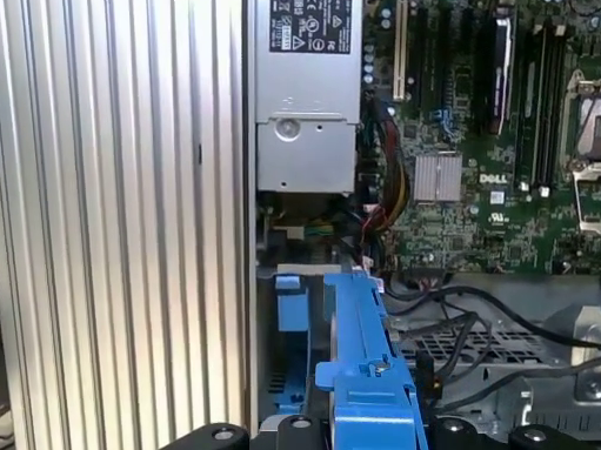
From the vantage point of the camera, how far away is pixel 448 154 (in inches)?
17.66

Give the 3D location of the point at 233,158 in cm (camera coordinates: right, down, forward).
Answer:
(-6.9, -6.9, 49.6)

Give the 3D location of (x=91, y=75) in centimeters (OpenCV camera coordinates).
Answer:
(-21.3, -15.2, 49.3)

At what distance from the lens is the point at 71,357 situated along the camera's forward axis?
1.738 ft

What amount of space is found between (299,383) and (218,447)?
0.983 ft

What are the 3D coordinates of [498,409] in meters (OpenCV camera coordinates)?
(0.164, 0.153, 0.369)

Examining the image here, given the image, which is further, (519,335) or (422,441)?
(519,335)

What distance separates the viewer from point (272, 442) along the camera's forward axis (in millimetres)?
109

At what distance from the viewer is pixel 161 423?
20.67 inches

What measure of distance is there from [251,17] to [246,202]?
0.12 meters

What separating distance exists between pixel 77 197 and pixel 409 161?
0.35m

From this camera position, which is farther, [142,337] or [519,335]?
[142,337]

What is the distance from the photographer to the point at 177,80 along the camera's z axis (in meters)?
0.49

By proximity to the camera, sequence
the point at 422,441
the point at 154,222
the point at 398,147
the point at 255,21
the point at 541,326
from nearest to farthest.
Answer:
the point at 422,441 → the point at 255,21 → the point at 398,147 → the point at 541,326 → the point at 154,222

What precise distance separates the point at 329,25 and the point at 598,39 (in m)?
0.29

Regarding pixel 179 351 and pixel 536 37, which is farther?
pixel 179 351

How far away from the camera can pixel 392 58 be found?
17.27 inches

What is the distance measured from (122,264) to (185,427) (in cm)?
19.7

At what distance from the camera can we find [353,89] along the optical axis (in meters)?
0.30

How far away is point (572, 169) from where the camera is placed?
438 millimetres

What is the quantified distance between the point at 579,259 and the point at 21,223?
1.959ft

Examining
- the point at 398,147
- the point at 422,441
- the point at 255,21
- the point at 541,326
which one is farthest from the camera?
the point at 541,326

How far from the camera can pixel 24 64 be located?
49.6 cm
